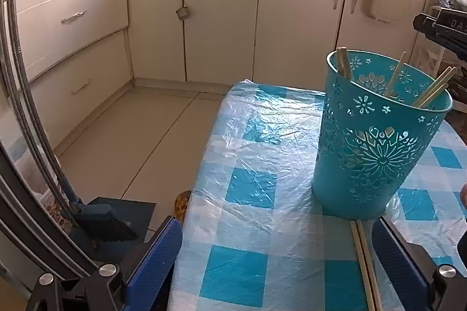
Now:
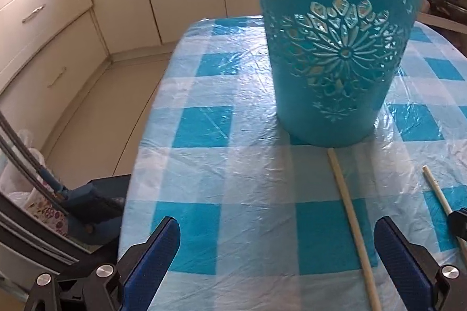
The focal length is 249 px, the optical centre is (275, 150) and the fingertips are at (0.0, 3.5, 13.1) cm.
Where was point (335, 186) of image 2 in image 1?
[354, 250]
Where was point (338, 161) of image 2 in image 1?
[357, 232]
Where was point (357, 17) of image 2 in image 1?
[397, 140]
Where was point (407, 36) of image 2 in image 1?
[424, 148]
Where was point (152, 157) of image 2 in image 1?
[206, 206]
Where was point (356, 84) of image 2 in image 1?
[383, 180]
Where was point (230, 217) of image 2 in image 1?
[275, 265]
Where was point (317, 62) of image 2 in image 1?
[361, 163]
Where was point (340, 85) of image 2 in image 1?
[372, 180]
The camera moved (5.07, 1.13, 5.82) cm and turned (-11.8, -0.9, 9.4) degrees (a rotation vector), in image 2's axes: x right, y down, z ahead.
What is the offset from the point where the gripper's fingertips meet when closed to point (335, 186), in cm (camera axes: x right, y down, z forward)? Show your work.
Match in image 1: (354, 250)
Lens distortion: too large to triangulate
Depth ≈ 19.3 cm
Right of the camera ≈ 4.8 cm
Down from the camera ≈ 2.9 cm
From the fingertips = (right, down, depth) - fingertips = (4.8, 2.9, 19.3) - (0.0, 3.5, 13.1) = (4.8, -0.6, 6.2) cm
Between the fingers? no
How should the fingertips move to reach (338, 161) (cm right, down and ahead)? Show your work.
Match in image 1: (357, 232)
Lens distortion: too large to triangulate
Depth ≈ 20.8 cm
Right of the camera = (x - centre x) * depth / focal length = (338 - 275) * 20.8 / 249 = 5.3 cm
Down from the camera = (y - centre y) * depth / focal length = (161 - 150) * 20.8 / 249 = 0.9 cm
From the fingertips = (right, down, depth) - fingertips = (5.3, 0.9, 20.8) - (0.0, 3.5, 13.1) = (5.3, -2.6, 7.7) cm
Between the fingers? no
